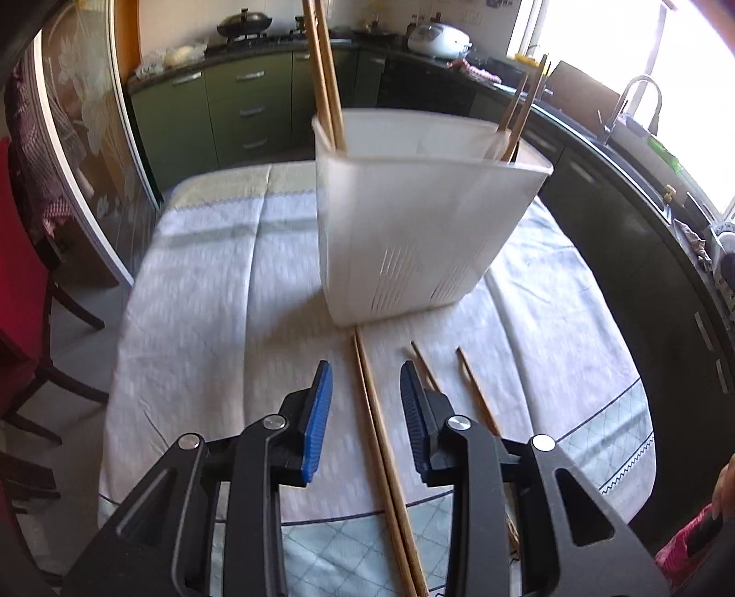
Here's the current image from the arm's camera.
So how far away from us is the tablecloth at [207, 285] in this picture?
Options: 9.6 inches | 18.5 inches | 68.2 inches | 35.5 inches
9.6 inches
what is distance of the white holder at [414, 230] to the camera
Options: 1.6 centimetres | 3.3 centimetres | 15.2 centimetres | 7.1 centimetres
15.2 centimetres
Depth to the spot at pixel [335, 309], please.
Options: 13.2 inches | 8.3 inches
8.3 inches
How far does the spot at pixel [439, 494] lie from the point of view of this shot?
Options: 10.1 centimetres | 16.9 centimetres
16.9 centimetres
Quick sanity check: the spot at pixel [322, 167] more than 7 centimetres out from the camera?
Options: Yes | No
Yes
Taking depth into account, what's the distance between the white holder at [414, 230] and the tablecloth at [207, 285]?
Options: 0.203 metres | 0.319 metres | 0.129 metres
0.203 metres
